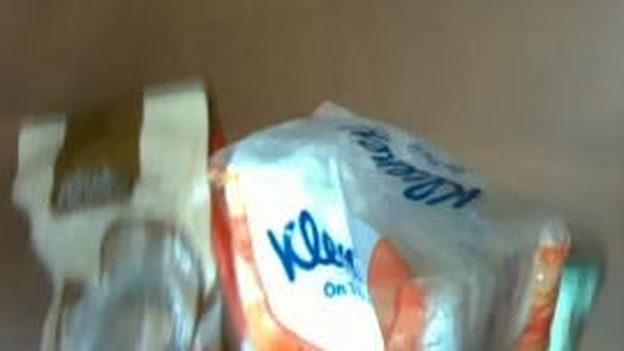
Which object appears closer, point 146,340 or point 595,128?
point 595,128

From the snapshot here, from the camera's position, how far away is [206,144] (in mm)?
458

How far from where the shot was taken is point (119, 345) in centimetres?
48.3

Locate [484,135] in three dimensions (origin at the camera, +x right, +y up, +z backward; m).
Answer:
(0.090, 0.021, -0.381)

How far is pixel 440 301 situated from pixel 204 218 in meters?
0.388

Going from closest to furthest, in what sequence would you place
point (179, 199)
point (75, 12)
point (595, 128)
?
1. point (595, 128)
2. point (179, 199)
3. point (75, 12)

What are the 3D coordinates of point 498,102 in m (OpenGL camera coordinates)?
(0.096, 0.037, -0.376)

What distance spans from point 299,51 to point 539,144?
0.150 m

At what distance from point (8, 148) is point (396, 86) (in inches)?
11.65

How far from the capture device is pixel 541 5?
0.360 meters

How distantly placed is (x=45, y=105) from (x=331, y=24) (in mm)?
223

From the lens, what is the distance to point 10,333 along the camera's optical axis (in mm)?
573

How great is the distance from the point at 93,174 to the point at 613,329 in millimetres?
317

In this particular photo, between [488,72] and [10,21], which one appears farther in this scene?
[10,21]

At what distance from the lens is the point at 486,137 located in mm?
381

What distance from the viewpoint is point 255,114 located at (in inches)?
17.88

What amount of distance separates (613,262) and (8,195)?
1.353 feet

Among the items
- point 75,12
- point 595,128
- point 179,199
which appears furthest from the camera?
point 75,12

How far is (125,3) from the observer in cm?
50.0

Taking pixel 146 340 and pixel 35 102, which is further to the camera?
pixel 35 102

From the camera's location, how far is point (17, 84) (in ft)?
1.815

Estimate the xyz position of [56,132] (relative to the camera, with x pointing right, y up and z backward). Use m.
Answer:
(-0.161, 0.029, -0.525)

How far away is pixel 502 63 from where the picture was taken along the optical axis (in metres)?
0.373
